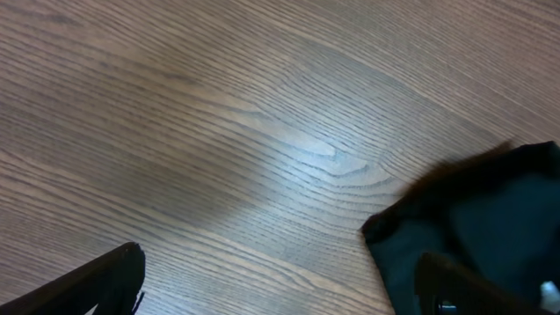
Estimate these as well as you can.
Q: Distance, the surface at (328, 279) to the surface at (139, 211), in inches?
A: Roughly 7.6 in.
Q: Check which of the surface at (328, 279) and the surface at (107, 298) is farther from the camera.
A: The surface at (328, 279), it's more distant.
Q: Now find how far the surface at (107, 298) is from the surface at (372, 41). Report lengths in inches.
A: It comes to 11.5 in.
